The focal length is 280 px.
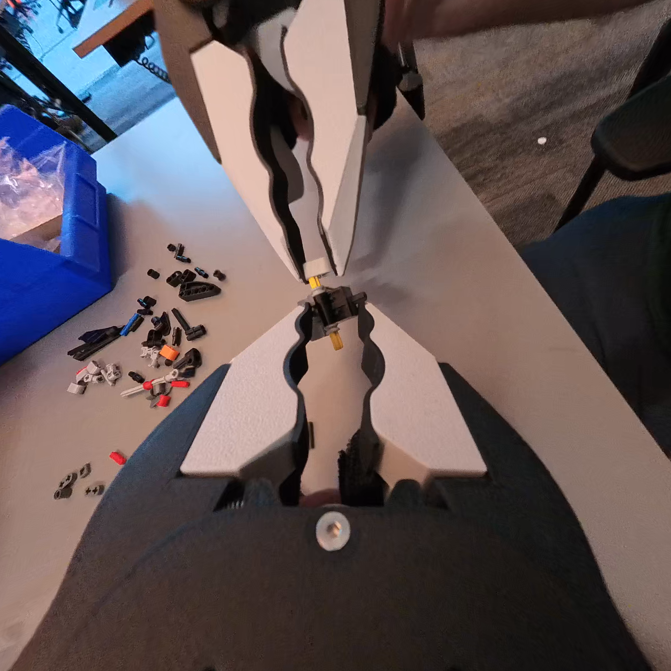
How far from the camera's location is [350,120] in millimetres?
110

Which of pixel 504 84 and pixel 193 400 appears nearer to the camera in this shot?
pixel 193 400

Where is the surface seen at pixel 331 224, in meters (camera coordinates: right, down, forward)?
(-0.002, -0.049, 0.125)

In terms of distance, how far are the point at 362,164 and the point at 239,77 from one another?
0.061 meters

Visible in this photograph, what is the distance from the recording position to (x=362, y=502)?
0.506ft

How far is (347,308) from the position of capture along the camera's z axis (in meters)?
0.141

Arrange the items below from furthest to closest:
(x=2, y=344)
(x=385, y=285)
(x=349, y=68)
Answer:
1. (x=2, y=344)
2. (x=385, y=285)
3. (x=349, y=68)

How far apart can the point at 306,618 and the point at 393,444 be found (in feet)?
0.118

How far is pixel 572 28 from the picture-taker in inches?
44.51

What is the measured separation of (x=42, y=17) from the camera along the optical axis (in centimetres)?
350.5

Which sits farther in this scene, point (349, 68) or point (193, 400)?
point (349, 68)

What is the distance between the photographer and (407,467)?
0.212ft

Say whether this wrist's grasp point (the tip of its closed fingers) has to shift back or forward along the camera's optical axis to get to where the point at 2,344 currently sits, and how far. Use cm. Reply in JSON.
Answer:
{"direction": "forward", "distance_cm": 14.4}

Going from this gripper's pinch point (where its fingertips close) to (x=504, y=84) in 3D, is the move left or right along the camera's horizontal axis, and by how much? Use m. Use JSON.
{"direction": "right", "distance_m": 0.691}

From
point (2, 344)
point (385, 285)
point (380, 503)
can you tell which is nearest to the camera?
point (380, 503)

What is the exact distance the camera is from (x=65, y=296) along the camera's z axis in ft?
0.916

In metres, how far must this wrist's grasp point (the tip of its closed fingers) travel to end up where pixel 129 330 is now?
0.226

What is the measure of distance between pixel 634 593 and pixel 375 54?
0.754 ft

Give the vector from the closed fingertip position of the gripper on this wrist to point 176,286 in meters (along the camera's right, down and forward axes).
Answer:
(-0.150, -0.031, 0.114)

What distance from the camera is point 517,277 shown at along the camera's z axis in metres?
0.167

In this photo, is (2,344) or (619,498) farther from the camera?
(2,344)

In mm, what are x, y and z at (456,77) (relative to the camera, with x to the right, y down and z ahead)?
(538, -1148, 1254)

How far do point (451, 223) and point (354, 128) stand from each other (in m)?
0.110

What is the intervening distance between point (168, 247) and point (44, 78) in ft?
4.215

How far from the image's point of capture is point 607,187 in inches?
34.87

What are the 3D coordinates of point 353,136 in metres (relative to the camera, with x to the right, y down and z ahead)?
(0.007, -0.079, 0.112)

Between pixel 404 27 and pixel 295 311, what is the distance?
0.184m
